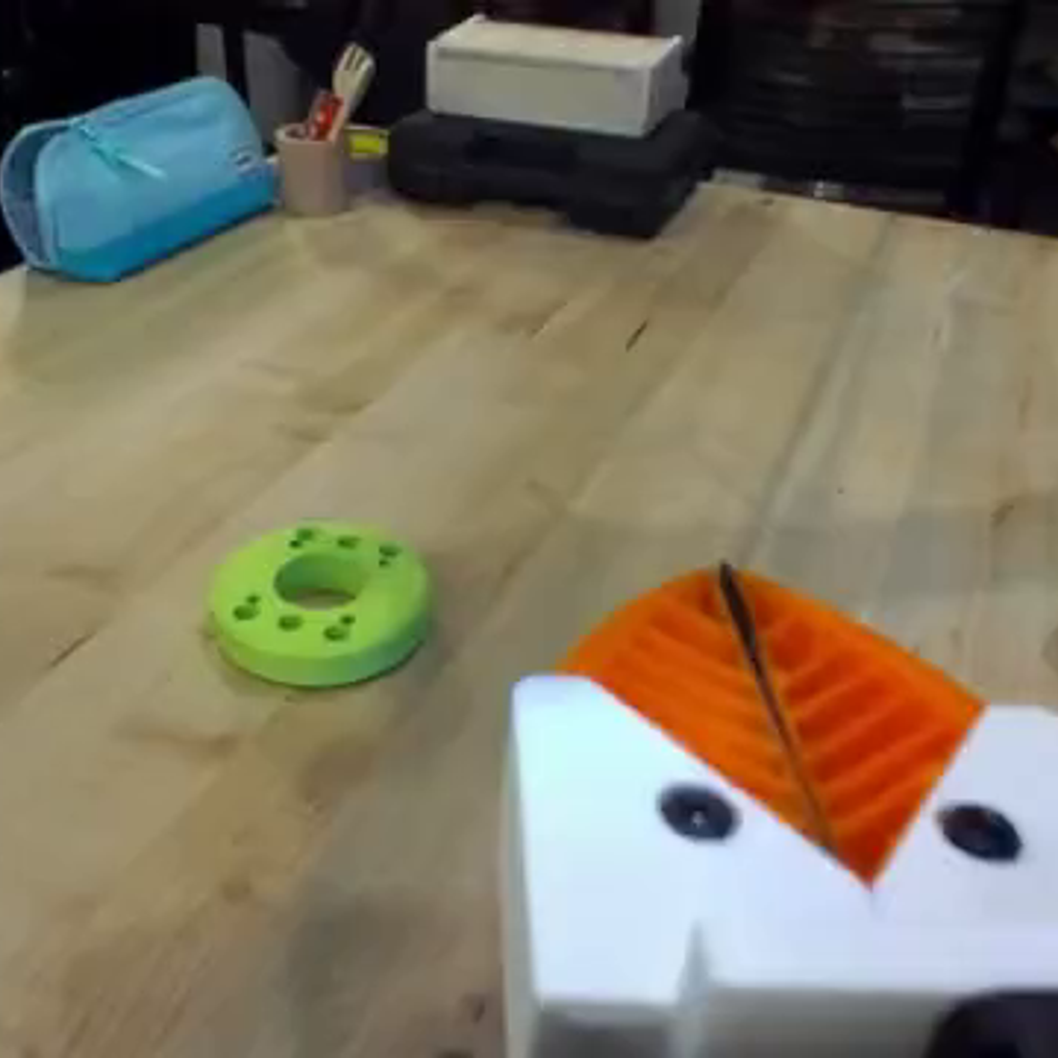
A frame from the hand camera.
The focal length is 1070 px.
The real width of the green disc at (318,589) is roughly 8.6 cm.
The camera sees the green disc at (318,589) at a depth of 44.7 cm.
